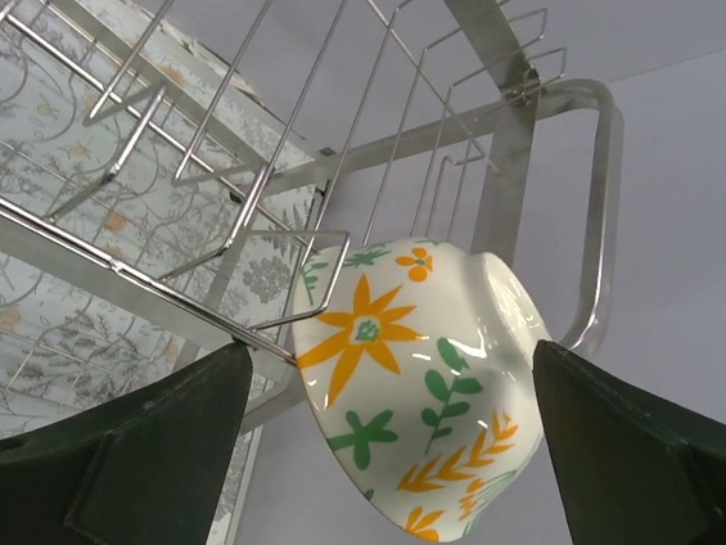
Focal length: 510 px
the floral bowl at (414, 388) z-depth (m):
0.149
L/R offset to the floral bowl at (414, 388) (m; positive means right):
0.007
